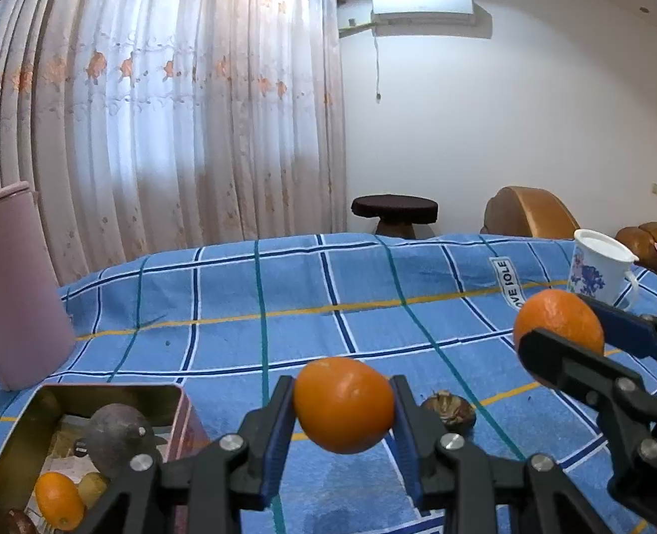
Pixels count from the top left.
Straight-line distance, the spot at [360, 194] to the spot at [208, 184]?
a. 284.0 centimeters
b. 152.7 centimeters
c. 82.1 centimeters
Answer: b.
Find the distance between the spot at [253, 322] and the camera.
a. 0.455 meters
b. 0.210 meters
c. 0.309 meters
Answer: c.
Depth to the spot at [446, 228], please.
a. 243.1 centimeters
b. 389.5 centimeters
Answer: a.
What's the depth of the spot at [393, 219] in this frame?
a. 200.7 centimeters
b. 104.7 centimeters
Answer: a.
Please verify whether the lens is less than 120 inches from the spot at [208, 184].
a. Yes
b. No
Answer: a.
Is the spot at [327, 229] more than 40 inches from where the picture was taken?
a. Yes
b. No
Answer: a.
